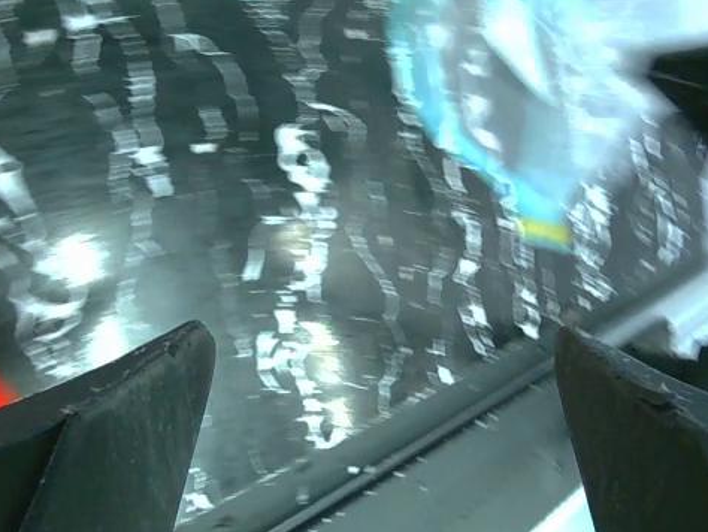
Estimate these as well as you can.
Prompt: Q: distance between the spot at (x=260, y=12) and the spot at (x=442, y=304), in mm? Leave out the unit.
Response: 235

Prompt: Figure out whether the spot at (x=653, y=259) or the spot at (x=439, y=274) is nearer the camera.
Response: spot at (x=439, y=274)

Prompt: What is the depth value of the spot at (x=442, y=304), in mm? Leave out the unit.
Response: 436

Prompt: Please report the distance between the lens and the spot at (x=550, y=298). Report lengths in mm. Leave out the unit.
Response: 515

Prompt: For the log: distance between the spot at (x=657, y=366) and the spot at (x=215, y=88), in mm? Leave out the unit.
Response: 453

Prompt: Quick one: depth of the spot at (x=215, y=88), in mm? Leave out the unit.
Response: 331

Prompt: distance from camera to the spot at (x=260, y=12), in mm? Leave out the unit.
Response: 345

